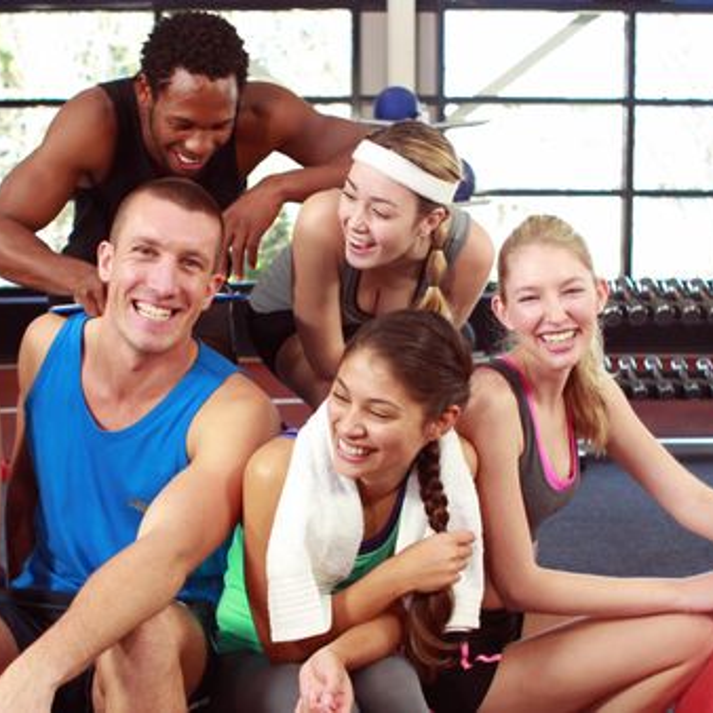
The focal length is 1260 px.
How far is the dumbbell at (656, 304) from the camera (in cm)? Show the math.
Edge pixels: (656, 280), (656, 324)
Actual size: about 18.1 cm
Size in pixels = 324 - 280 = 44 px
Distance from the camera = focal length * actual size / size in pixels = 1260 * 18.1 / 44 = 518.3 cm
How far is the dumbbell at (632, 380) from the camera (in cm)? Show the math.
Edge pixels: (625, 355), (636, 398)
Actual size: about 18.7 cm
Size in pixels = sqrt((636 - 625)^2 + (398 - 355)^2) = 44 px
Distance from the camera = focal length * actual size / size in pixels = 1260 * 18.7 / 44 = 535.5 cm
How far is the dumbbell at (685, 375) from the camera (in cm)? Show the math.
Edge pixels: (679, 356), (690, 398)
Actual size: about 18.6 cm
Size in pixels = sqrt((690 - 679)^2 + (398 - 356)^2) = 43 px
Distance from the camera = focal length * actual size / size in pixels = 1260 * 18.6 / 43 = 545.0 cm
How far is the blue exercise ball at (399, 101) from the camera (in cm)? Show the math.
Edge pixels: (373, 104), (420, 104)
Actual size: about 20.8 cm
Size in pixels = 420 - 373 = 47 px
Distance from the camera = focal length * actual size / size in pixels = 1260 * 20.8 / 47 = 557.6 cm
